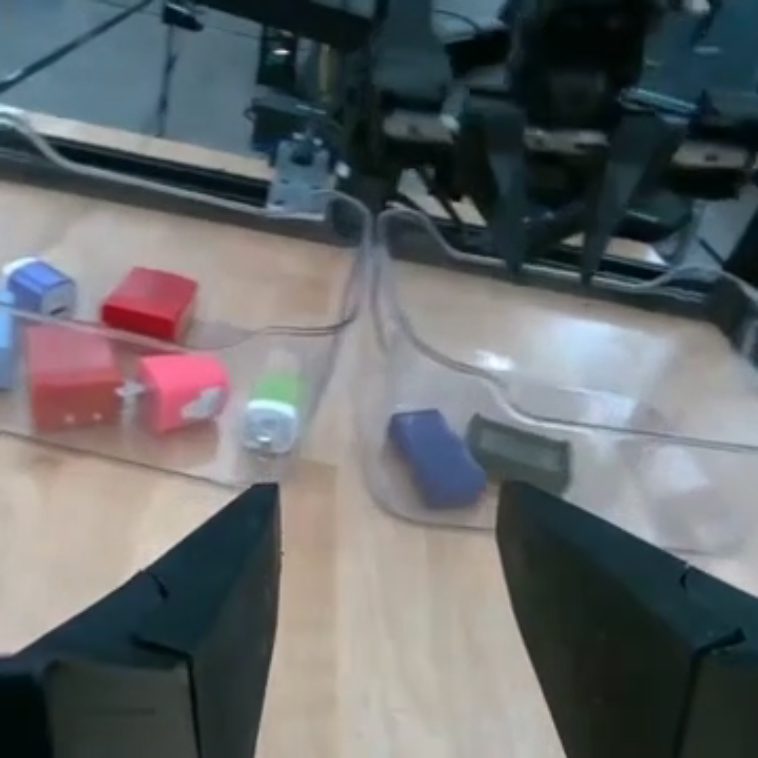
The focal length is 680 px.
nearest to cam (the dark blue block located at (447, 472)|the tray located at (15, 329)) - the tray
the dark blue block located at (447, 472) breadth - 30 millimeters
